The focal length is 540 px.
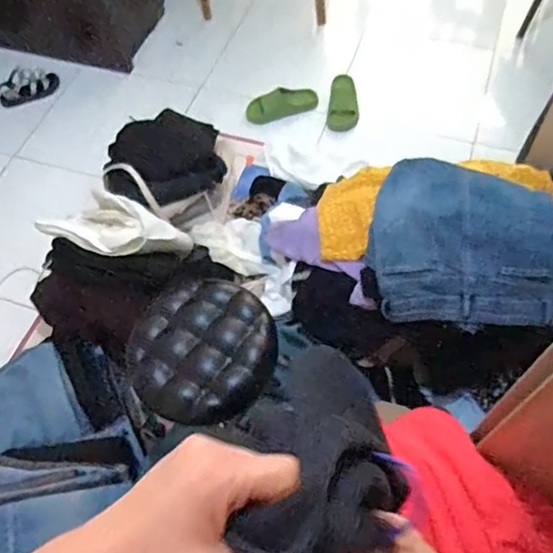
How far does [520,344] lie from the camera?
1.217 metres

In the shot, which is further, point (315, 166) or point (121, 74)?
point (121, 74)

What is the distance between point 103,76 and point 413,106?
1.089 m

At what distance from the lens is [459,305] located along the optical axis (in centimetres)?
112.0

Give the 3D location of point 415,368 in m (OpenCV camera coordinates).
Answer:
(0.334, 0.220, 1.289)

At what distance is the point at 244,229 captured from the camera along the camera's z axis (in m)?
1.504

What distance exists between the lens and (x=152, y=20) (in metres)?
2.165

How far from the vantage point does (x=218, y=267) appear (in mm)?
1505

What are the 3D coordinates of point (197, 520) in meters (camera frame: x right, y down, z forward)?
(-0.038, 0.119, 0.261)

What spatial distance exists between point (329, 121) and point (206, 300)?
2.979ft

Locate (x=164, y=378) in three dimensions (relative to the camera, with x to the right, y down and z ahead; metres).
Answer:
(-0.229, 0.209, 1.095)

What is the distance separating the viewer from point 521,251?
1071mm

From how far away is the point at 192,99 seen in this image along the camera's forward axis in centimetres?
188.5

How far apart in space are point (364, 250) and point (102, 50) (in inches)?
59.23

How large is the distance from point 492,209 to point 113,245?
84.3 centimetres

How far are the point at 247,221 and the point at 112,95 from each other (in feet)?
2.528

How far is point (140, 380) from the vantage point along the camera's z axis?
43.52 inches

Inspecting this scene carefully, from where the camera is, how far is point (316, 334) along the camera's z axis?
1316 millimetres

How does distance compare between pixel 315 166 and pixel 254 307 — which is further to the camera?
pixel 315 166

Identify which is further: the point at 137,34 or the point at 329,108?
the point at 137,34

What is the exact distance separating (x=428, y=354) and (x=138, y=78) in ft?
4.556

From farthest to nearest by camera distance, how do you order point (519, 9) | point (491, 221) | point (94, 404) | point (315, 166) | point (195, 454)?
1. point (519, 9)
2. point (315, 166)
3. point (94, 404)
4. point (491, 221)
5. point (195, 454)

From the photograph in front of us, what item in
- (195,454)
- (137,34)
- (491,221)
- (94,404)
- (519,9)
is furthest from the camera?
(137,34)
